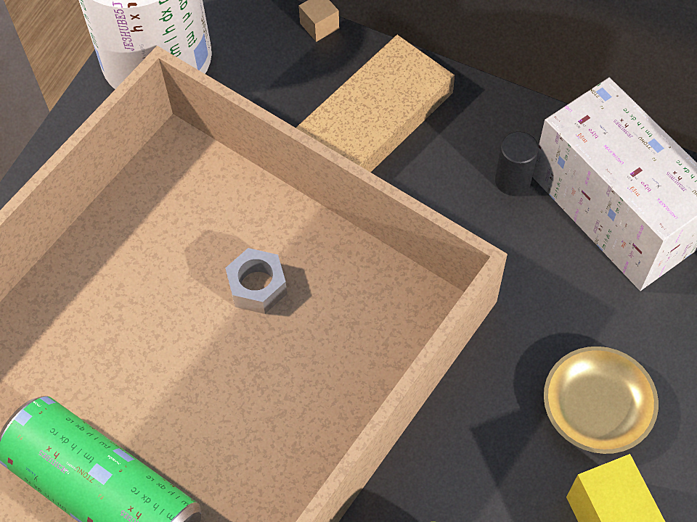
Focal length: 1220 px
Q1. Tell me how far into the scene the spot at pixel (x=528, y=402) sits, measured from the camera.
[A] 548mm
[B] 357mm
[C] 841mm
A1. [C] 841mm

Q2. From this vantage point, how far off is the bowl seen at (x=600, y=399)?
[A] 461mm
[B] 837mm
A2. [B] 837mm

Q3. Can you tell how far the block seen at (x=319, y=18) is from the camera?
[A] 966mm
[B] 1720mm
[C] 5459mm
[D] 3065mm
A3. [A] 966mm

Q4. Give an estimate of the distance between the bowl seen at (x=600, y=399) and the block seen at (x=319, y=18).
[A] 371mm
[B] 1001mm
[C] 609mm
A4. [A] 371mm

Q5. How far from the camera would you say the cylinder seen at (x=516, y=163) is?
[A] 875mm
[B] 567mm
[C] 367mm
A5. [A] 875mm

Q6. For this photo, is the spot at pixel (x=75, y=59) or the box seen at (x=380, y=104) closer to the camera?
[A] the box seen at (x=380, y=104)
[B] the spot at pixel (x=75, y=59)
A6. [A] the box seen at (x=380, y=104)

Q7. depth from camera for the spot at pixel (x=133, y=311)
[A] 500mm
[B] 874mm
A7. [B] 874mm

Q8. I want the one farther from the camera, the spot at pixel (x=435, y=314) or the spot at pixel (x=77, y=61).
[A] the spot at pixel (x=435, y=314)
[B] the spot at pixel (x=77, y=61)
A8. [B] the spot at pixel (x=77, y=61)

